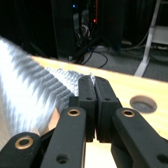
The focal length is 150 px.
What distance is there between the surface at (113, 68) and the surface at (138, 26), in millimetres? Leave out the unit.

589

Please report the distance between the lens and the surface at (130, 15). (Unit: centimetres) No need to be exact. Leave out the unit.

171

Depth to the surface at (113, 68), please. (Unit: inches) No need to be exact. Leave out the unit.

61

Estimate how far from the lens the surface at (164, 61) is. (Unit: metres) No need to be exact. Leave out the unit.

1.57

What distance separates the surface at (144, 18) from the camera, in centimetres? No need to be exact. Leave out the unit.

164

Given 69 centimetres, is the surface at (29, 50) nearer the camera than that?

no

